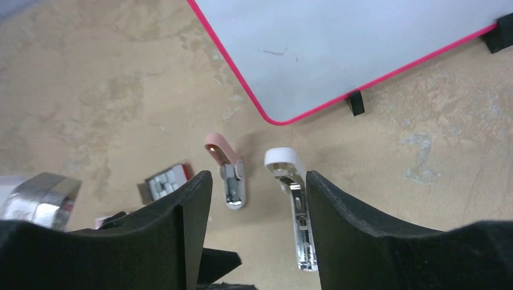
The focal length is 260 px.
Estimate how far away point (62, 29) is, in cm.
49.3
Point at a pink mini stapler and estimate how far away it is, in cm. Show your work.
Position in the image: (226, 165)
Endpoints: (219, 173), (243, 164)
Size in the image = √((243 - 219)² + (173 - 164)²) = 26 px
Physical size ≈ 3.3 cm
Distance from the camera = focal length · physical size / size in the image = 260 · 3.3 / 26 = 33.0 cm
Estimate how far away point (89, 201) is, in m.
0.443
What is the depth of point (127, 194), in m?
0.418
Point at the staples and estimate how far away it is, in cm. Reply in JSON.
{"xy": [164, 183], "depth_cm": 38.6}
